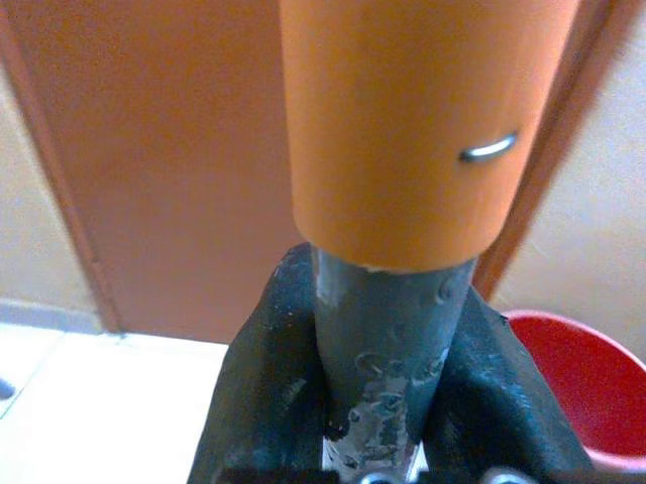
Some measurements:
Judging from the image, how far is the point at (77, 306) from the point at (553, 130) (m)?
1.00
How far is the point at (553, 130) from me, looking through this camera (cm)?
59
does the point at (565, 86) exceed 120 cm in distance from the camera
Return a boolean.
false
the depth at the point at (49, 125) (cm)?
66
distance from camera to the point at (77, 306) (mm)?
923
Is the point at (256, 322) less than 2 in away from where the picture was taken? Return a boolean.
false
